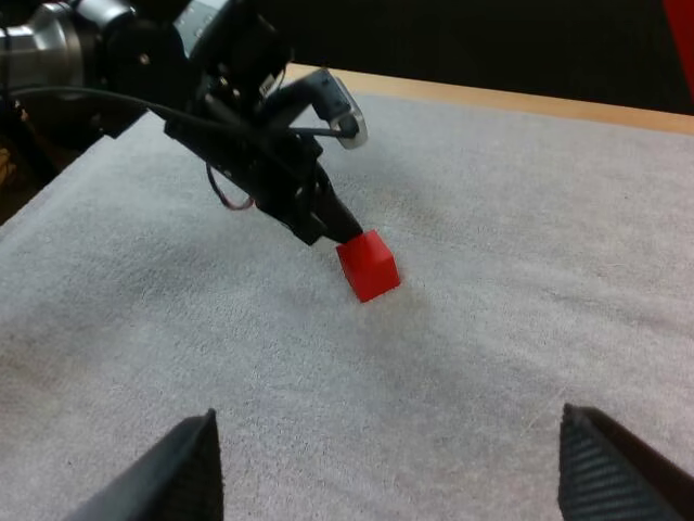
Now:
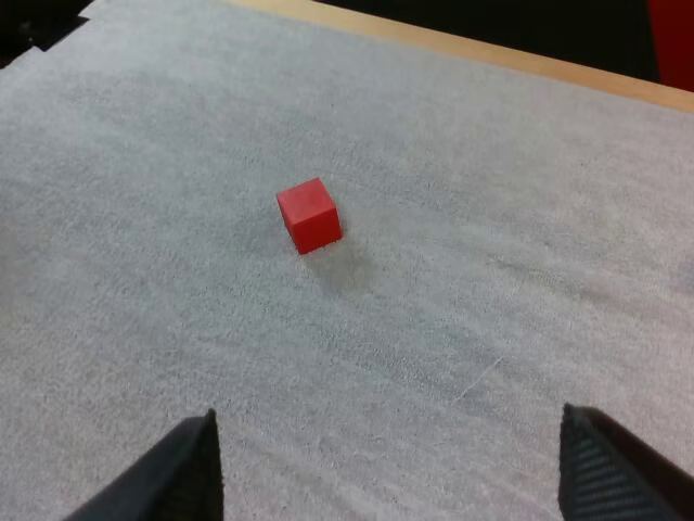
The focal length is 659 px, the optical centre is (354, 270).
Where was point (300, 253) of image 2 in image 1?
[362, 301]
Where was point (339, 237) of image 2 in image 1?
[398, 283]
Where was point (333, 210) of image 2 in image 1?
[390, 258]
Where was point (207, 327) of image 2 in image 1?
[280, 376]
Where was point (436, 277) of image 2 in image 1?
[493, 314]
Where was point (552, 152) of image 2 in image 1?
[595, 188]
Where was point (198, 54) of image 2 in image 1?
hidden
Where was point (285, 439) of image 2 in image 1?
[362, 477]
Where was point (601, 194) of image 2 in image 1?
[648, 224]
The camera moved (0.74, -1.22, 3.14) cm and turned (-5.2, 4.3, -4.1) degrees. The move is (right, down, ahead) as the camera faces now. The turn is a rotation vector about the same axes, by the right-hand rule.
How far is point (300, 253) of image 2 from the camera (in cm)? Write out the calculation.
In image 1: (362, 301)
Lens distortion: small
Without the rotation = (362, 301) rotated by (5.2, -4.3, 4.1) degrees = (312, 240)
Disparity in y = 240 - 253 = -13 px
Pixels from centre = 240 - 270 = -30 px
Depth = (focal length * move down - pixels from centre * move ahead) / disparity = (659 * (-1.22) - (-30) * 3.14) / (-13) = (-803.98 - (-94.2)) / (-13) = -709.78 / (-13) = 54.6 cm
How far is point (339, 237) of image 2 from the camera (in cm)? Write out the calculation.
In image 1: (398, 283)
Lens distortion: small
Without the rotation = (398, 283) rotated by (5.2, -4.3, 4.1) degrees = (350, 225)
Disparity in y = 225 - 237 = -12 px
Pixels from centre = 225 - 270 = -45 px
Depth = (focal length * move down - pixels from centre * move ahead) / disparity = (659 * (-1.22) - (-45) * 3.14) / (-12) = (-803.98 - (-141.3)) / (-12) = -662.68 / (-12) = 55.2 cm
